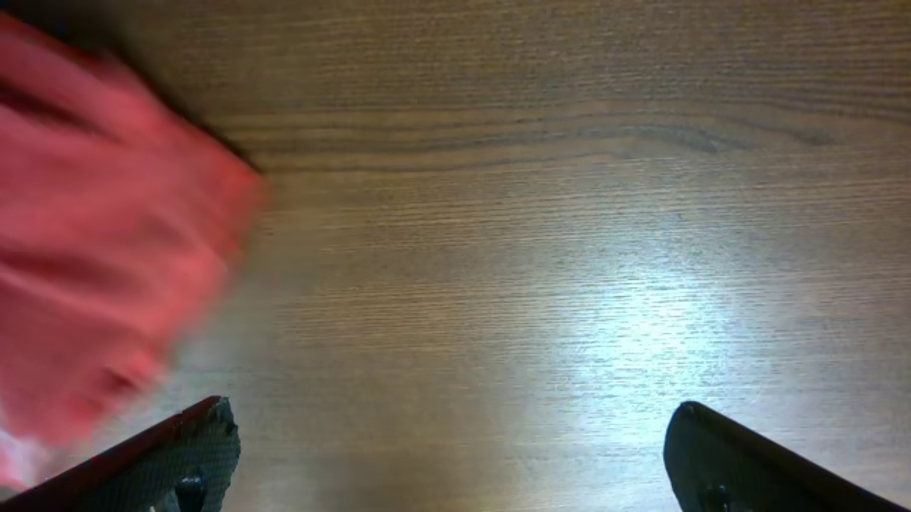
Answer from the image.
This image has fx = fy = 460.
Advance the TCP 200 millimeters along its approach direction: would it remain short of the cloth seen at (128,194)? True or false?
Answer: false
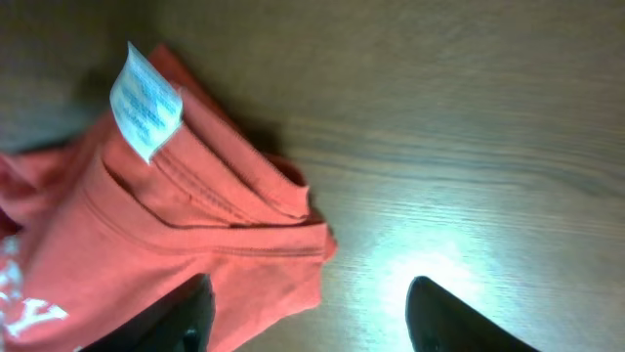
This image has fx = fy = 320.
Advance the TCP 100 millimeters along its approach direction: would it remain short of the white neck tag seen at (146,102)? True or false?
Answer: false
